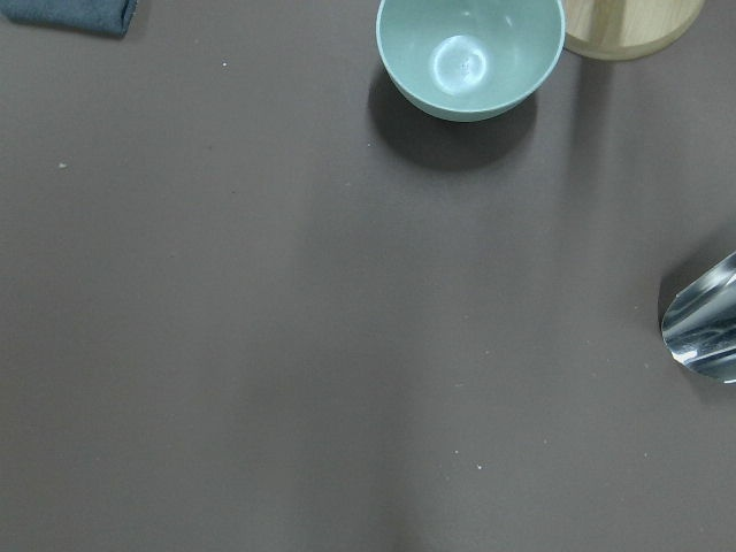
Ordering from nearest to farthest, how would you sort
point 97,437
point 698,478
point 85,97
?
point 698,478, point 97,437, point 85,97

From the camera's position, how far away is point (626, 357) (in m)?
0.39

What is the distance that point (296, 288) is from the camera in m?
0.41

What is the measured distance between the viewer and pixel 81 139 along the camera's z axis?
44.9 centimetres

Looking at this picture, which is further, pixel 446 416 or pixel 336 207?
pixel 336 207

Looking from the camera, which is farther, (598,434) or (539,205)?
(539,205)

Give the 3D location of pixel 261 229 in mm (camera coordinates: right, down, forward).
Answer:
(-86, -36, 424)

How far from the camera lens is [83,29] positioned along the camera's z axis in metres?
0.46

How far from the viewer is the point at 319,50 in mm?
445

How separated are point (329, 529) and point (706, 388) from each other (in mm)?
290

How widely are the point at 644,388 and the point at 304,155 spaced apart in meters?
0.31

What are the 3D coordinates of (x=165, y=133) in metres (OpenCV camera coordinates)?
(-0.171, -0.117, 0.444)

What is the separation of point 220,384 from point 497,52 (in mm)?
338

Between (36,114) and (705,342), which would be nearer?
(705,342)

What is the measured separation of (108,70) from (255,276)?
226mm

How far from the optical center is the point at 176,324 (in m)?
0.42

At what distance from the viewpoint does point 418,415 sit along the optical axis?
393 millimetres

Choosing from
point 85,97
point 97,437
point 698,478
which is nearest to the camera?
point 698,478

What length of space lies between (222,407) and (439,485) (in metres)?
0.17

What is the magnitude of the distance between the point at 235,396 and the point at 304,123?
0.22m

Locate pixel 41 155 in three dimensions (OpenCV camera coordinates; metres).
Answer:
(-0.277, -0.100, 0.449)

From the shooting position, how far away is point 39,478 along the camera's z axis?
0.41 metres

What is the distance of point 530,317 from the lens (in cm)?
39.8
